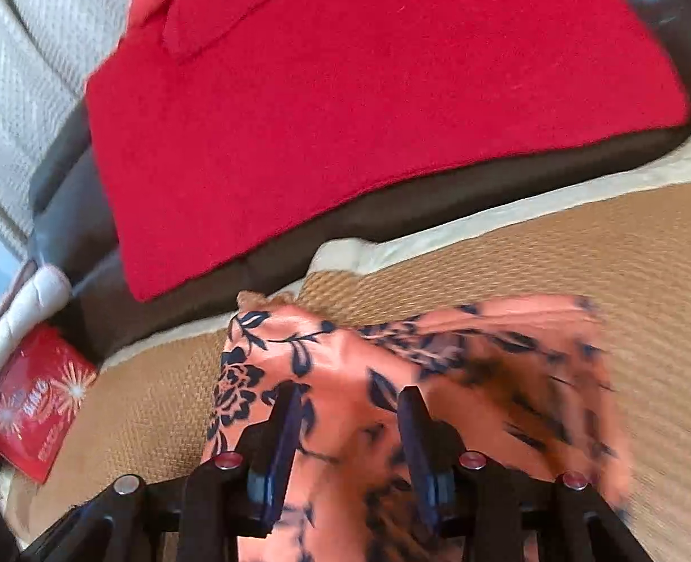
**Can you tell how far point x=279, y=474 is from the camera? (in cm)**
8.0 cm

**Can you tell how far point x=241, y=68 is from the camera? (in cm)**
38.6 cm

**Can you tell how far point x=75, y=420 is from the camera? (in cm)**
44.8 cm

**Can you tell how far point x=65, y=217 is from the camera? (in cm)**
57.7 cm

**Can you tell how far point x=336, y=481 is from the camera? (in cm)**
14.8 cm

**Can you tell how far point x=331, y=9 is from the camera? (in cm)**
32.5 cm

